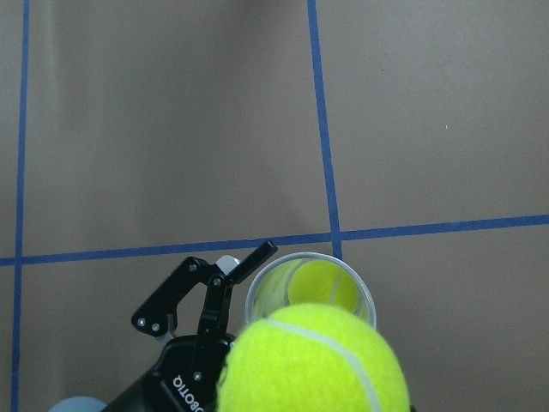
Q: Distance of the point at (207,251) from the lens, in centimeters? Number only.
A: 46.9
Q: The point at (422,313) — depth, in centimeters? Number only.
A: 41.9
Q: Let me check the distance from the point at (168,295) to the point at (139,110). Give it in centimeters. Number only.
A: 29.6
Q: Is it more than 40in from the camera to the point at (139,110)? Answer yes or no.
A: no
